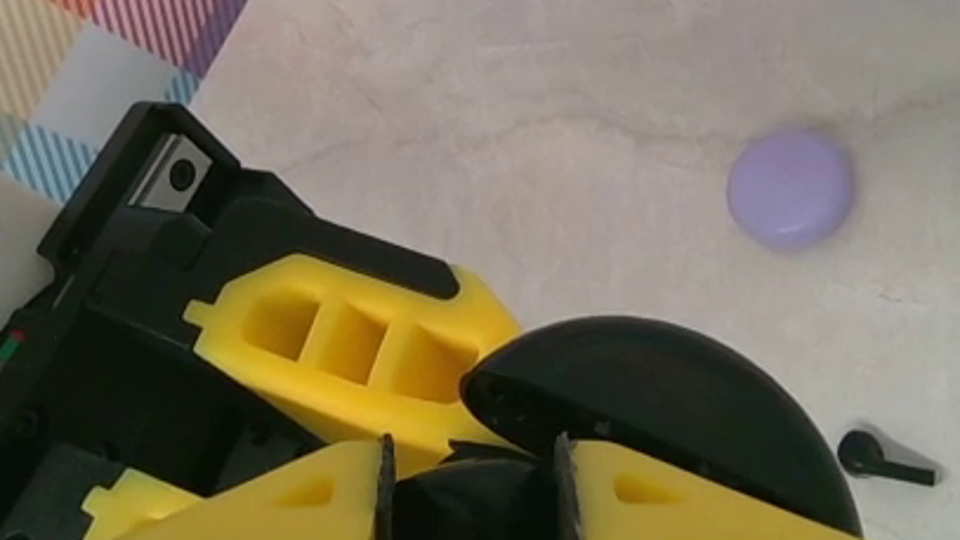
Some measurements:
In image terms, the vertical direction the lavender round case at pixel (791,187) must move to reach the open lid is down.
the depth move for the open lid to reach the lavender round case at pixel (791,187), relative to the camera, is farther
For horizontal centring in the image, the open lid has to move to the left.
